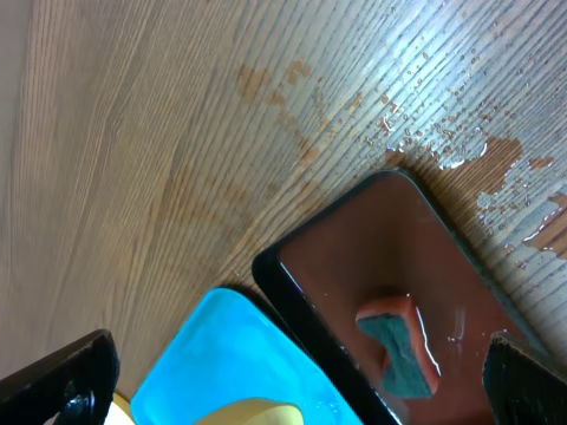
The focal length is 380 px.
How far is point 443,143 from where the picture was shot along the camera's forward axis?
29.1cm

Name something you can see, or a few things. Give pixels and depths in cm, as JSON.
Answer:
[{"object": "sponge", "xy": [403, 347], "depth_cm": 33.7}, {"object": "turquoise tray", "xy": [219, 353], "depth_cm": 50.8}, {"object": "wet dark red-brown tray", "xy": [397, 255], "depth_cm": 33.7}]

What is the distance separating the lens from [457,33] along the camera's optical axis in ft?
0.860

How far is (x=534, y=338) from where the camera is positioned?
0.303 m

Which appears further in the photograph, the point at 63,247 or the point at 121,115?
the point at 63,247

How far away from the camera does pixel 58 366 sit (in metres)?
0.076

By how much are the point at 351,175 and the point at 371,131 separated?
0.043 meters

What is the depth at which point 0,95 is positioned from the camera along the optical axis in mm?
520

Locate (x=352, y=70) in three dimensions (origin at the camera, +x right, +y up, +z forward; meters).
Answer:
(0.056, 0.115, 0.306)

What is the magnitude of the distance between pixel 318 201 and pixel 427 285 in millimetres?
123

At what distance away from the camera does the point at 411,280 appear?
33.9cm

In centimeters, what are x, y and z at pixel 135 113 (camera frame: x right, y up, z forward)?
(-16.8, 11.2, 44.1)

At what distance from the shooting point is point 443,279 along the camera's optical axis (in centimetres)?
32.4

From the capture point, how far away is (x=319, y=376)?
436 millimetres

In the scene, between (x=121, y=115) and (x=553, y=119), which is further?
(x=121, y=115)

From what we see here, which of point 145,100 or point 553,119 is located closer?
point 553,119

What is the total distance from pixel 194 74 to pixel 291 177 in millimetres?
142

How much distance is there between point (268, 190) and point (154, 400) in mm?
453
